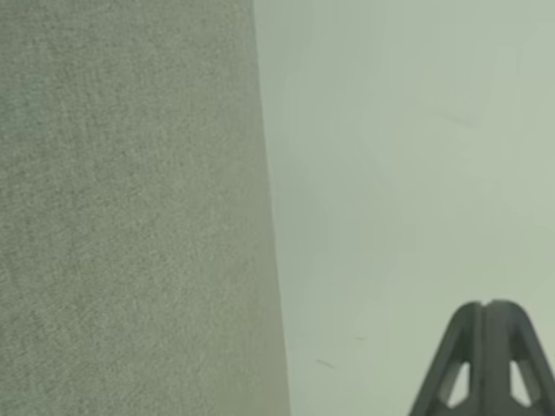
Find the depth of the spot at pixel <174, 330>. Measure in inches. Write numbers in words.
eleven inches
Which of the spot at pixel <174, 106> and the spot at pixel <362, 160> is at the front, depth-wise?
the spot at pixel <174, 106>
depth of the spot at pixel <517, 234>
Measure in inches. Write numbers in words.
twenty-two inches
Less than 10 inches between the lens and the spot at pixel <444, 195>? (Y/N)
N
